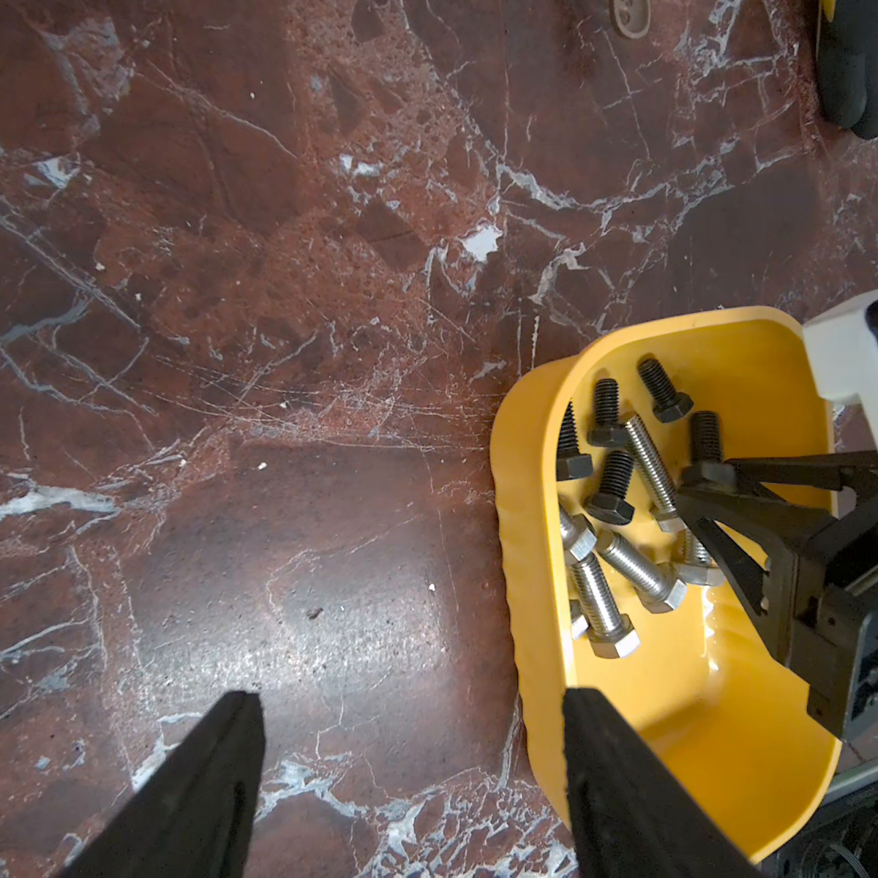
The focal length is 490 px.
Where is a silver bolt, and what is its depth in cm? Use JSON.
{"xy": [641, 443], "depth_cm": 25.9}
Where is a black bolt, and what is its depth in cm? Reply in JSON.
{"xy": [670, 400], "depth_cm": 26.6}
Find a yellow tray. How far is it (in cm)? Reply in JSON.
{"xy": [704, 693], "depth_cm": 29.9}
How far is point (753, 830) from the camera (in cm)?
24.6
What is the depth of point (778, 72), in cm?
30.0
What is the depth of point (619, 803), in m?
0.070
